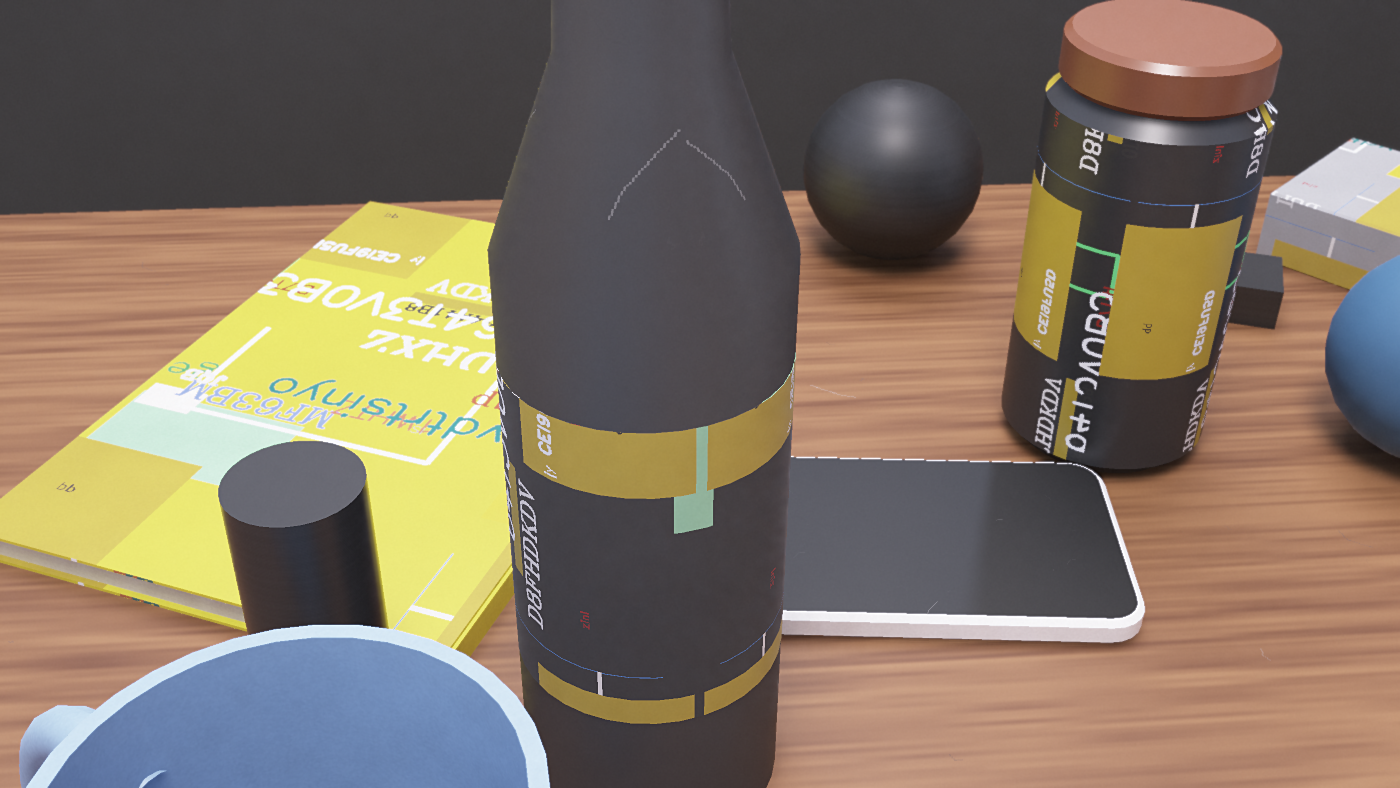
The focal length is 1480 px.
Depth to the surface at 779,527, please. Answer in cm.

The surface at 779,527 is at a depth of 30.8 centimetres.

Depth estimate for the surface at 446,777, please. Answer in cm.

In camera coordinates, the surface at 446,777 has a depth of 25.2 centimetres.

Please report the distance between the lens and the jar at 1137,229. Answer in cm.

Seen from the camera, the jar at 1137,229 lies at a depth of 40.5 centimetres.

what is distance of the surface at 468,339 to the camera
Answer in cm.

The distance from the camera to the surface at 468,339 comes out to 50.1 centimetres.

